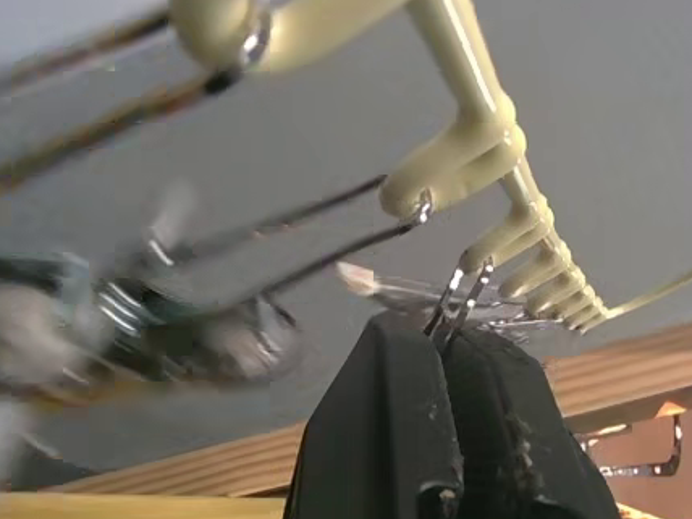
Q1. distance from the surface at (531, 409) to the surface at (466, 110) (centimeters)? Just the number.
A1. 5.6

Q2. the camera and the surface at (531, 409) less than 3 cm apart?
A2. no

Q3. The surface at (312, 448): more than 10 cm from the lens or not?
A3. no

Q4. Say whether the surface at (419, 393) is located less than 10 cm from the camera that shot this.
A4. yes

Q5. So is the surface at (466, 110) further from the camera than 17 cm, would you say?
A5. no

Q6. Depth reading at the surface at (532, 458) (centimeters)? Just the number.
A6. 6.4

